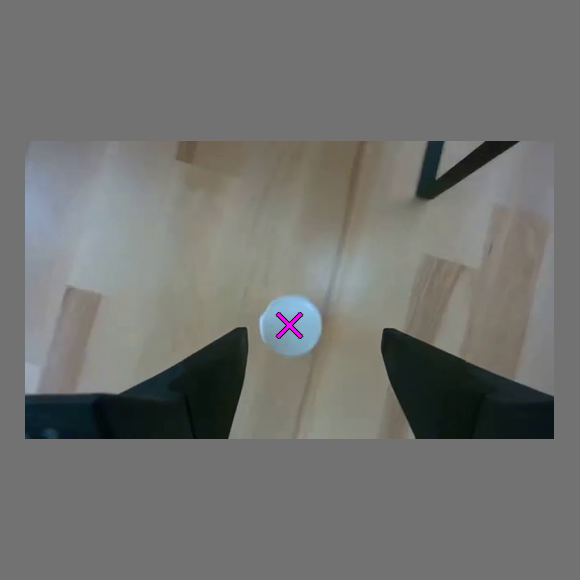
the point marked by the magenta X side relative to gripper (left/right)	Left
